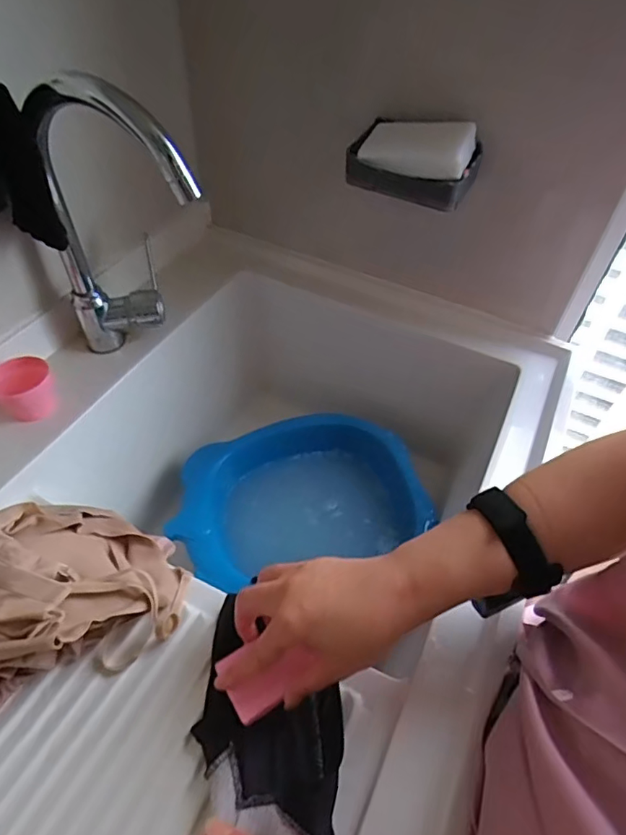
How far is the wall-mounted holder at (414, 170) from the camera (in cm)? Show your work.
Opposite edges: (344, 165), (479, 165)
True span ≈ 14.7 cm
Apparent span = 479 − 344 = 135 px
Focal length ≈ 520 px
Depth = focal length × true span / apparent span = 520 × 14.7 / 135 = 56.6 cm
